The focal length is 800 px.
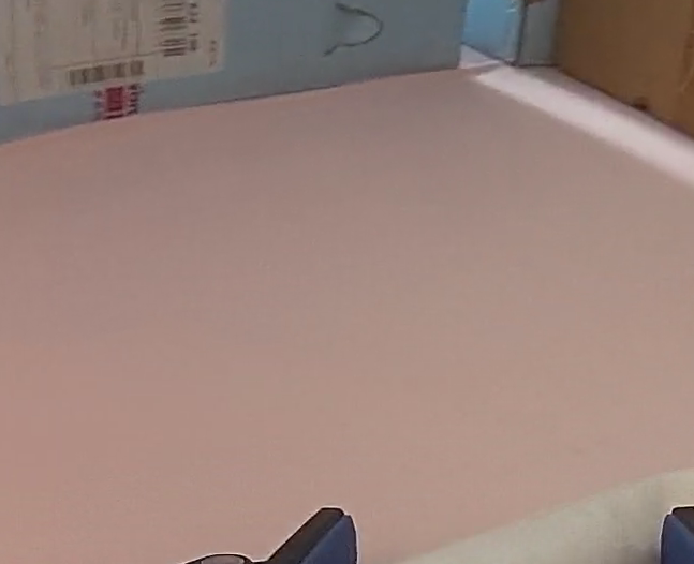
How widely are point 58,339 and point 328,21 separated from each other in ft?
0.940

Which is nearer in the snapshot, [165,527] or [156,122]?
[165,527]

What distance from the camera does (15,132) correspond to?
39.0 centimetres

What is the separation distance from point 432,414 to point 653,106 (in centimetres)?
33.8

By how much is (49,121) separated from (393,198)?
19.4 cm

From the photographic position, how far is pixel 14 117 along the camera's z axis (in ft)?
1.269

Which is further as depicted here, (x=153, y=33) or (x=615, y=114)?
(x=615, y=114)

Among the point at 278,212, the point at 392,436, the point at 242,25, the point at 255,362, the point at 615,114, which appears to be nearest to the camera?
the point at 392,436

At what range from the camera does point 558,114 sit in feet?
1.526

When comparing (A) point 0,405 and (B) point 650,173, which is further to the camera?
(B) point 650,173

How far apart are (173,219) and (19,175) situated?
0.317ft

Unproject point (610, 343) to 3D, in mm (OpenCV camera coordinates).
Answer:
(85, 20, 250)

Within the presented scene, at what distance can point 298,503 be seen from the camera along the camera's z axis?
186mm

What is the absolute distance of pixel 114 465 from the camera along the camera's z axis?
0.640ft

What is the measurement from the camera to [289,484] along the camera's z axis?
0.192m

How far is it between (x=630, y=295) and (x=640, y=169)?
0.140m

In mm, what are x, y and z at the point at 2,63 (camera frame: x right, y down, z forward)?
(-178, -110, 371)

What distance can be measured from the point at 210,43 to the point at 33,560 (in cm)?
32.4

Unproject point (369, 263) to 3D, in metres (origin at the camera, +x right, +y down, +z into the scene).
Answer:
(0.008, -0.007, 0.289)

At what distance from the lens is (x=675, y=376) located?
0.234 m

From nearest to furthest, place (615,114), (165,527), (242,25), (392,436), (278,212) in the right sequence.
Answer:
(165,527) < (392,436) < (278,212) < (242,25) < (615,114)

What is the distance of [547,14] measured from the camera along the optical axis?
53.8 centimetres

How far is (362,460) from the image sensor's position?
0.656 feet
